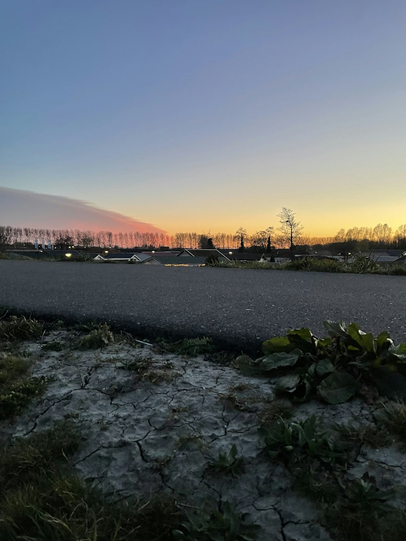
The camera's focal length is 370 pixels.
Find the distance between the small plant sprout @ <299, 441> and the camera. Report lengths in m. No need to be exact. 0.72
Give an estimate of the distance between the broad green leaf @ <280, 360> and the small plant sprout @ <299, 441>. Report lengths in m. No need to be exact. 0.25
